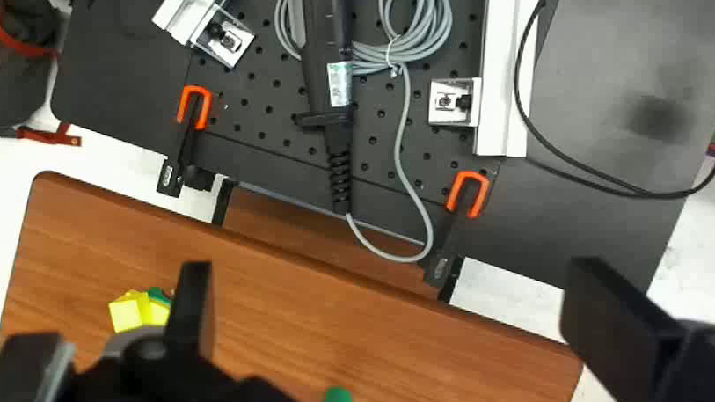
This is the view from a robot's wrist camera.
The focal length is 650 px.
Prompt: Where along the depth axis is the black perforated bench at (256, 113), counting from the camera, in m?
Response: Somewhere near 0.617 m.

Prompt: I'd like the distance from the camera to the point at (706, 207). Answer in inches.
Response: Estimated at 54.6 in.

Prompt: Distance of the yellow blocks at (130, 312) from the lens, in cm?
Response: It's roughly 59.3 cm from the lens.

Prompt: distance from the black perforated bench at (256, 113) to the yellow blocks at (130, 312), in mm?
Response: Around 226 mm, point to point.

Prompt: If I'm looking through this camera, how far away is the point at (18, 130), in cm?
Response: 143.1 cm, roughly.

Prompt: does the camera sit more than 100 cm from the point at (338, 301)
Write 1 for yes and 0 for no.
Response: 0

